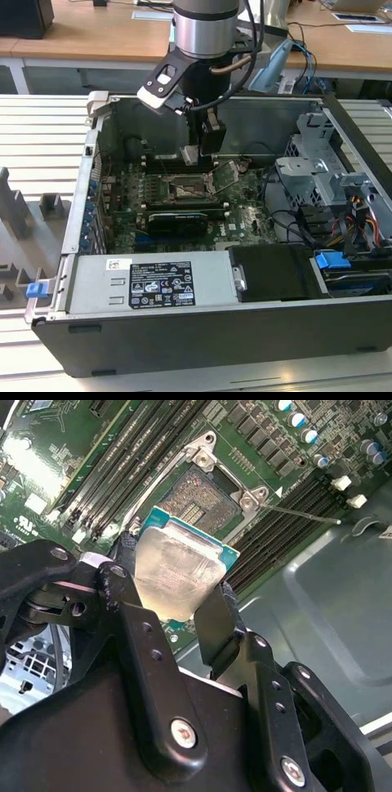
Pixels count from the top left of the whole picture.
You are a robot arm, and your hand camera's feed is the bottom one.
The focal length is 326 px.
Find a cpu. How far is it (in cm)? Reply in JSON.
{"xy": [178, 568], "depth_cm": 14.4}
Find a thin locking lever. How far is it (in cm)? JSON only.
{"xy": [299, 514], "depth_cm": 24.4}
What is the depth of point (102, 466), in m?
0.22
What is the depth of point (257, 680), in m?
0.09
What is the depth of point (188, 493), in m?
0.23
